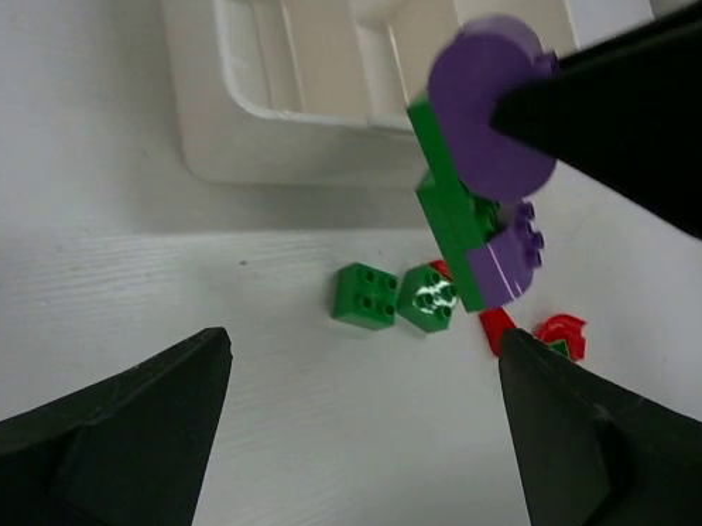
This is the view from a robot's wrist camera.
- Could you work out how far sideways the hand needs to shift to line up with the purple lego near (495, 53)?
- 4.0 centimetres to the right
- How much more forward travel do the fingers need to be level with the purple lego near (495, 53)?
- 9.1 centimetres
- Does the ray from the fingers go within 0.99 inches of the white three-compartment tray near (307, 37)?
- No
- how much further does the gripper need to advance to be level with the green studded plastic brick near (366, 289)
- 11.4 centimetres
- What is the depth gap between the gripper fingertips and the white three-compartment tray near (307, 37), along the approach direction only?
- 23.4 centimetres
